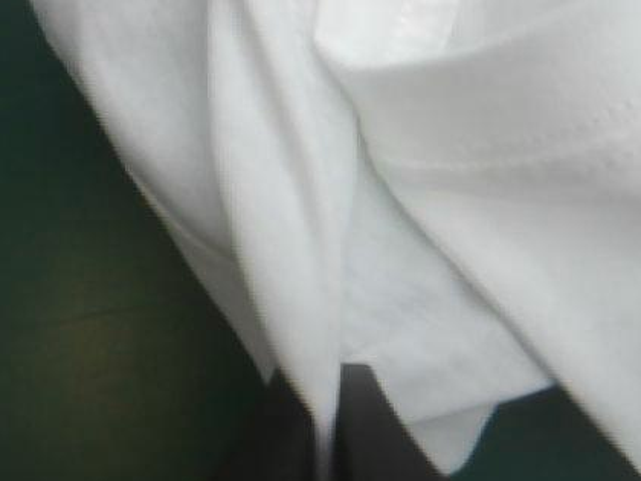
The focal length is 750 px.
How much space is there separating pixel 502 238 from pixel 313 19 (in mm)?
56

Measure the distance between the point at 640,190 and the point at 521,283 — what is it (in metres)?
0.028

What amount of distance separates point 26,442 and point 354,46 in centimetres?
11.4

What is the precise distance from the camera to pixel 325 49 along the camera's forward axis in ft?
0.463

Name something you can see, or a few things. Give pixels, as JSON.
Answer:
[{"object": "T-shirt", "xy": [298, 196]}]

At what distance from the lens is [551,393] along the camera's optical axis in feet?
0.525

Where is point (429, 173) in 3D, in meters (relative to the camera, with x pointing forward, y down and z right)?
(0.146, -0.013, 0.021)

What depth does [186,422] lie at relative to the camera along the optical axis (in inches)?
6.65

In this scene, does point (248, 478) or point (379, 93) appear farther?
point (379, 93)

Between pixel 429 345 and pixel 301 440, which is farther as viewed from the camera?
pixel 429 345

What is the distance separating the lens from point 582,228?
148 millimetres

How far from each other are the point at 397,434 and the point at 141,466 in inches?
3.76

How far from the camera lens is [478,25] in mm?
145

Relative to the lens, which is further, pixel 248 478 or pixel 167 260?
pixel 167 260

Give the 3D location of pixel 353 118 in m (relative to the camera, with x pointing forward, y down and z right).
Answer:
(0.144, -0.024, 0.006)

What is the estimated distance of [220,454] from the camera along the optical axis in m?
0.169

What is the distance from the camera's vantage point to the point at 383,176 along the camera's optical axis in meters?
0.148

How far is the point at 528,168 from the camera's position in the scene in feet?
0.474
